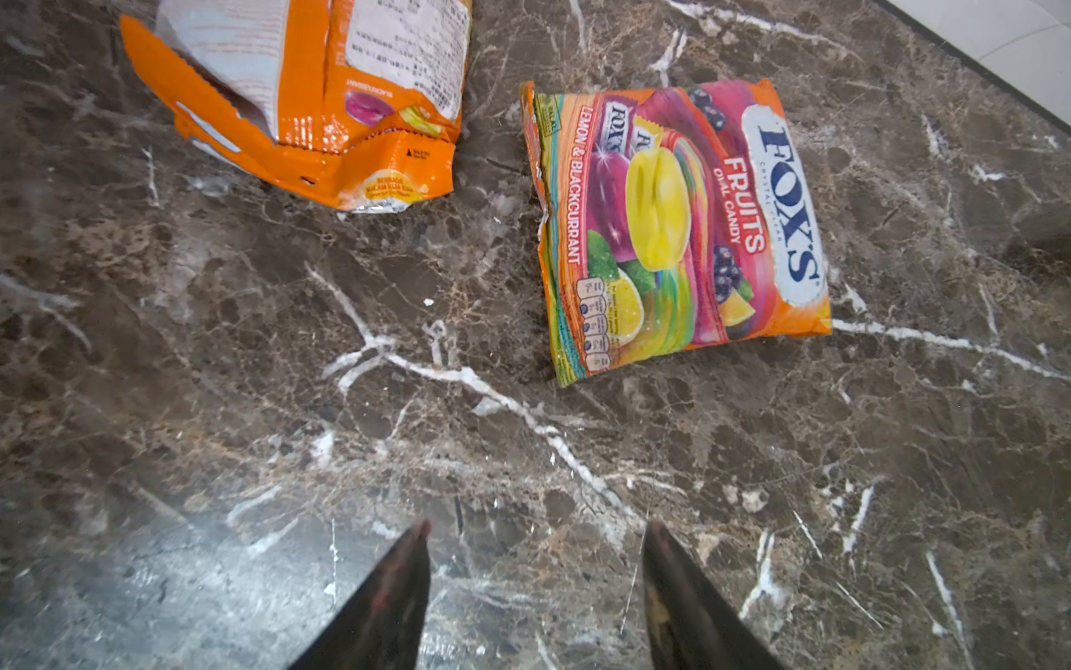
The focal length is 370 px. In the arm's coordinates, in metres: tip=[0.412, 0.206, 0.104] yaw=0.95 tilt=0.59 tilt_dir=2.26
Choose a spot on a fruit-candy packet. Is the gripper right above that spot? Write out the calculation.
Fruit-candy packet: at (682, 259)
Where the gripper would land: (500, 461)
Error right in the image ~ 0.080 m
Error up in the image ~ 0.089 m
Image right, in the arm's axes = (cos(yaw), sin(yaw)) = (cos(0.95), sin(0.95)) = (0.582, 0.813)
Image up, in the arm's axes = (-sin(yaw), cos(yaw)) = (-0.813, 0.582)
Move = error right * image right + error up * image up = 0.080 * (0.582, 0.813) + 0.089 * (-0.813, 0.582) = (-0.026, 0.117) m
Goal = tip + move = (0.412, 0.206) + (-0.026, 0.117) = (0.386, 0.323) m
Distance to move = sqrt((-0.026)**2 + 0.117**2) = 0.120 m
Lined up (within 0.02 m)? 0.120 >= 0.02, so no
